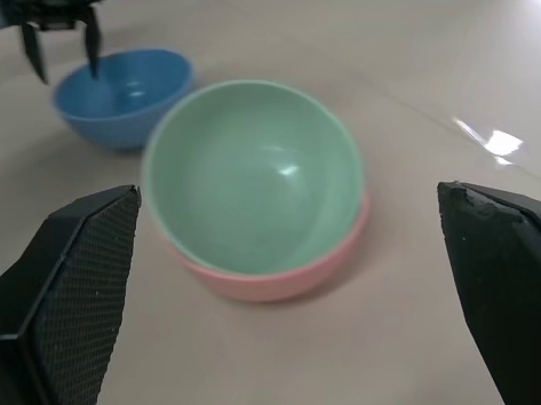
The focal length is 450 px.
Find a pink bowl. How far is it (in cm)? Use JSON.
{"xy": [286, 285], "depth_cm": 23.5}
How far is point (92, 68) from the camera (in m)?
0.450
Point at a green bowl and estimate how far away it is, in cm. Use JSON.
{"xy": [253, 177], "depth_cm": 32.1}
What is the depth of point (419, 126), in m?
0.410
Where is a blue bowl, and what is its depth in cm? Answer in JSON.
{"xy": [126, 88], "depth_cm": 46.3}
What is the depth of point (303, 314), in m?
0.278
